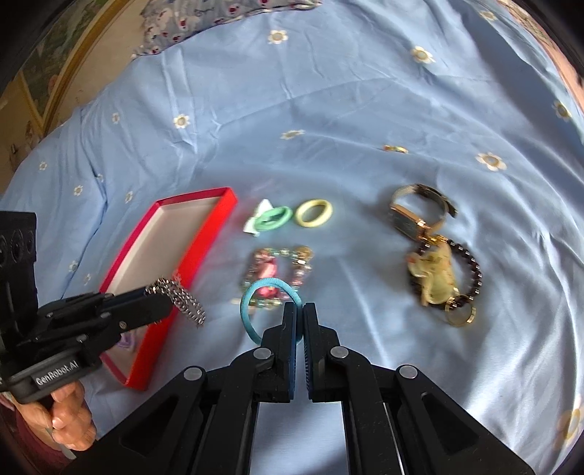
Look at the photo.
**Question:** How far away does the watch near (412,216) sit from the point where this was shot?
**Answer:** Around 169 mm.

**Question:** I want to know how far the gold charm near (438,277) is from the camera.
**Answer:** Around 130 mm.

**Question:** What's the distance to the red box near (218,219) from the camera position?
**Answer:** Around 281 mm.

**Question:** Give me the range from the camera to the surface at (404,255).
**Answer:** Around 173 mm.

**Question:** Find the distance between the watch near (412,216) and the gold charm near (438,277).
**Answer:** Around 61 mm.

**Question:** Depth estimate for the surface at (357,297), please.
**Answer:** Around 164 mm.

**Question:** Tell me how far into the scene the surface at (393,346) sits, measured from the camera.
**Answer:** Around 131 mm.

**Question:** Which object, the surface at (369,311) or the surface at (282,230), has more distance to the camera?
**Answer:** The surface at (282,230).

